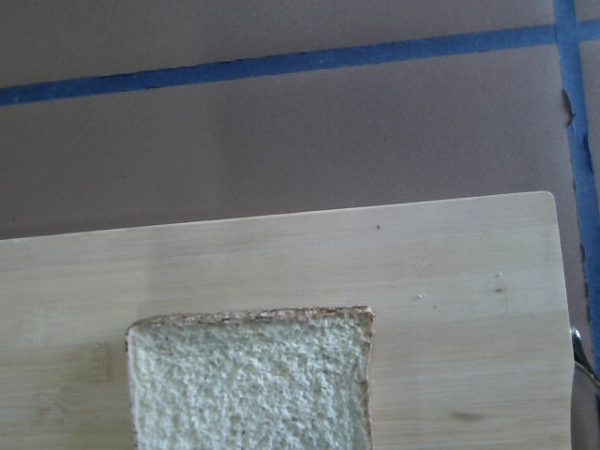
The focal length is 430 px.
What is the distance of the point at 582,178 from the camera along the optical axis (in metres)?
0.213

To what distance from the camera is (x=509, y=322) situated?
0.200 metres

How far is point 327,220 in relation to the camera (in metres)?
0.208

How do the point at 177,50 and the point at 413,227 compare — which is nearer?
the point at 413,227

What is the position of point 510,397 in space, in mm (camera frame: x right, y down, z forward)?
(96, 79, 198)

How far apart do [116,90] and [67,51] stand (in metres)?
0.036

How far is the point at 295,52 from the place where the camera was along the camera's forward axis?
0.226 m

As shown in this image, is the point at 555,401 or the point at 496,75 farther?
the point at 496,75

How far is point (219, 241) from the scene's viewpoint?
211mm

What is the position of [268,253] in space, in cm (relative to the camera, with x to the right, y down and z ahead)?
(-1.6, 1.4, 20.9)

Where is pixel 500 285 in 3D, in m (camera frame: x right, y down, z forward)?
(0.092, 0.029, 0.201)

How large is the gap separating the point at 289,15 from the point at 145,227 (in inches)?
5.21

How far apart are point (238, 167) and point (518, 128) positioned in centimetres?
14.3

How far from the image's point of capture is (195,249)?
0.211 m

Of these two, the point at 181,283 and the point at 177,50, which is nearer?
the point at 181,283

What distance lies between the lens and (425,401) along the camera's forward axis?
200 mm

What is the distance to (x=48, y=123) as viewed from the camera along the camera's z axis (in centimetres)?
23.3

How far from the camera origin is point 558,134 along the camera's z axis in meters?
0.215

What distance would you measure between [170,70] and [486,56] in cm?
16.4

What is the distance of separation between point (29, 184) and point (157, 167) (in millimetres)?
71
